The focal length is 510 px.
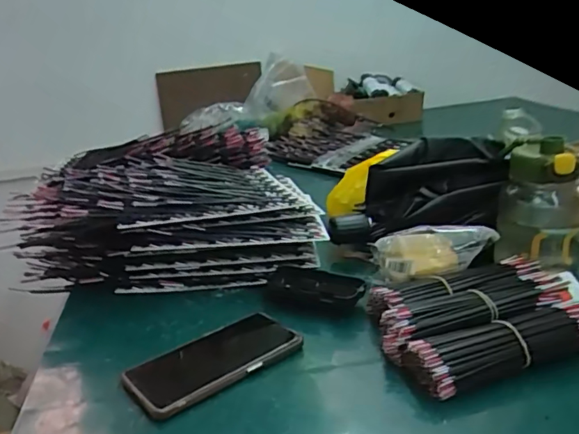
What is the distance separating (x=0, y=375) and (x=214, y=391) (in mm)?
1452

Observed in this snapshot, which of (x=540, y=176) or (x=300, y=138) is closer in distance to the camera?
(x=540, y=176)

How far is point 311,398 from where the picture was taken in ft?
1.446

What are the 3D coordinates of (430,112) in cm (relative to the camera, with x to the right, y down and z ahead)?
(36.5, -27.3, 135.9)

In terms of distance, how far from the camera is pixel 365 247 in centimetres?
65.2

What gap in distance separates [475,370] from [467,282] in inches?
4.98

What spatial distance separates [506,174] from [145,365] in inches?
17.52

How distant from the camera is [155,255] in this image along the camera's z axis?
616 mm

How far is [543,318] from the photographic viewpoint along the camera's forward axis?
47.1 cm

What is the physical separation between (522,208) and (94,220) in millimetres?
492

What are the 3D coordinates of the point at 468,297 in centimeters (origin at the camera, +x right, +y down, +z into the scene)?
(17.2, 7.7, 50.5)

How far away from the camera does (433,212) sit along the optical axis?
1.997 feet

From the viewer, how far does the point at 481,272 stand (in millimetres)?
561

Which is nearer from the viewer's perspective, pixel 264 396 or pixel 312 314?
pixel 264 396

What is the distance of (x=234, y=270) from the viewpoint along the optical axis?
0.632 meters

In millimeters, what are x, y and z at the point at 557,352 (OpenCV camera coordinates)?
(231, 117, 457)

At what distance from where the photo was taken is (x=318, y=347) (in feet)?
1.698

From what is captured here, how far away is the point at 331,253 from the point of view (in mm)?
677

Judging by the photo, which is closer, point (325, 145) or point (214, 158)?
point (214, 158)

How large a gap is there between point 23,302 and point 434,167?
134.1cm

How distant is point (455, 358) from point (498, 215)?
0.232 meters

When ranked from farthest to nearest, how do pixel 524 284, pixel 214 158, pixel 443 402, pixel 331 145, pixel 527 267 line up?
pixel 331 145
pixel 214 158
pixel 527 267
pixel 524 284
pixel 443 402

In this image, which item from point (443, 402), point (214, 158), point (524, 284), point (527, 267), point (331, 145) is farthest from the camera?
point (331, 145)
